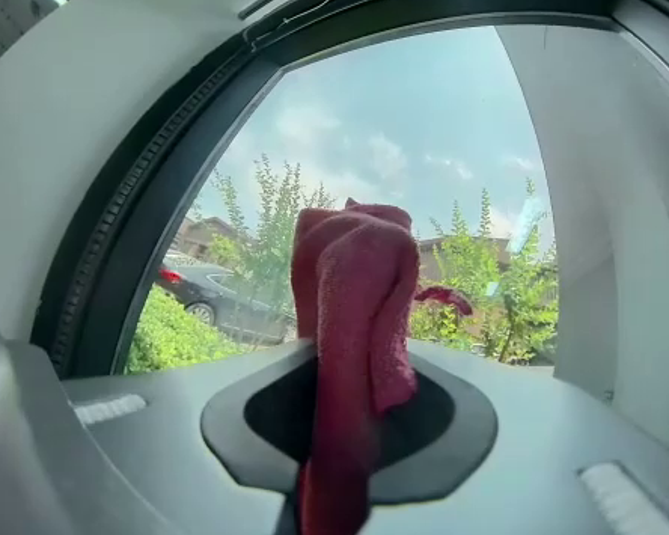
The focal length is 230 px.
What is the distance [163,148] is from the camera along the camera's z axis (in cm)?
27.4

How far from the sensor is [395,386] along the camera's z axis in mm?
82

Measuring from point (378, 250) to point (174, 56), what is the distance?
49.4cm

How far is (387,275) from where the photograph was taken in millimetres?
85

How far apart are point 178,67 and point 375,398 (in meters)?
0.52

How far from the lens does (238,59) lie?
0.32 meters

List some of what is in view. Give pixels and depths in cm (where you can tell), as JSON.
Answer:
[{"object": "glass", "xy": [392, 130]}, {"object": "cloth", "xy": [356, 284], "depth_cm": 8.6}]

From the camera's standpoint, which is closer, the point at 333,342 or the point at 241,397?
the point at 241,397

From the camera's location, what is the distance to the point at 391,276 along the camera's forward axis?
86 mm

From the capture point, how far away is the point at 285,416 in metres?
0.08

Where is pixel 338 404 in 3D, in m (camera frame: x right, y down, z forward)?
(0.001, 0.055, 0.088)

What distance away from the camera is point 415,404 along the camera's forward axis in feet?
0.26

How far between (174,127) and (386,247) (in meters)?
0.39

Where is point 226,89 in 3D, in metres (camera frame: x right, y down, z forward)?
(-0.207, -0.312, 0.321)

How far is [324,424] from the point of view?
0.287ft

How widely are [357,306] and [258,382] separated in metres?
0.04
